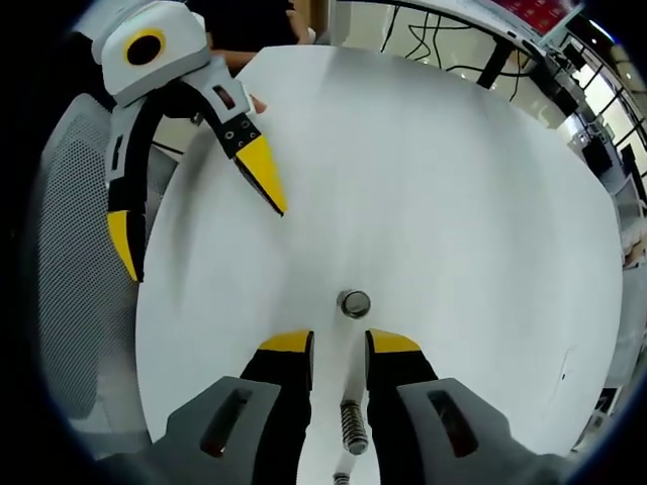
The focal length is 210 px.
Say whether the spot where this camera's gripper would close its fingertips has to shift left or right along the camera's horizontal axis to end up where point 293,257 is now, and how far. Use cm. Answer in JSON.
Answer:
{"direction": "left", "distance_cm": 3.3}

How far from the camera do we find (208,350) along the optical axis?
141 millimetres

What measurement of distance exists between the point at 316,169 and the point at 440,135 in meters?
0.148

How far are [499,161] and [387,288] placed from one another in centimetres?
22.2

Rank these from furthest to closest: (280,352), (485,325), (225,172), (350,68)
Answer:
(350,68), (225,172), (485,325), (280,352)

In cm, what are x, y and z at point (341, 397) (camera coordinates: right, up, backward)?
(0.8, -12.4, -13.4)

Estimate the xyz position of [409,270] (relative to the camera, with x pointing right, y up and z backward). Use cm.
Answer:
(6.2, -2.5, -16.1)

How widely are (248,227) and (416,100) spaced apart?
24.8 cm

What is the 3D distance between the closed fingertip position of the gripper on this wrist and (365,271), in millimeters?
56

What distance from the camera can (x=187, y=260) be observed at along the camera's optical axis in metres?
0.161

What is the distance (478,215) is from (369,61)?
274 millimetres

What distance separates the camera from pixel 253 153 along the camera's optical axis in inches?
4.61

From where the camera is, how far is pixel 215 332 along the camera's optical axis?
0.145 meters

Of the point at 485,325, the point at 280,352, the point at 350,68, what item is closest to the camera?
the point at 280,352

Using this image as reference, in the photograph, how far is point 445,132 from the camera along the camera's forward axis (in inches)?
7.95

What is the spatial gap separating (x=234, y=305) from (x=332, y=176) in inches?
5.38

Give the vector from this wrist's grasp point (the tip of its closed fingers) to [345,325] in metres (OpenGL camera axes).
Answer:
(0.006, -0.003, -0.024)

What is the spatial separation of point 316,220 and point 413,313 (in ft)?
0.353

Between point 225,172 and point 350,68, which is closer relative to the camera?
point 225,172

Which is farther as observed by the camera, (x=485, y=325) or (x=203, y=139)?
(x=203, y=139)

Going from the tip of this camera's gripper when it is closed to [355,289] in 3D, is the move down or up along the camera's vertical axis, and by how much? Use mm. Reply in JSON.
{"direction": "up", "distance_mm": 24}

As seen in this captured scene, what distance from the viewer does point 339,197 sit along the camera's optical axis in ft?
0.580

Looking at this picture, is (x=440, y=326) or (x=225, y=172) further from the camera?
(x=225, y=172)

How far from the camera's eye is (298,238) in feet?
0.549

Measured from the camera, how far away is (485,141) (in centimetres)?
20.3

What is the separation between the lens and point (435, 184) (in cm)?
18.2

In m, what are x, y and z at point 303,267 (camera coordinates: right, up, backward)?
(-0.021, -0.021, -0.161)
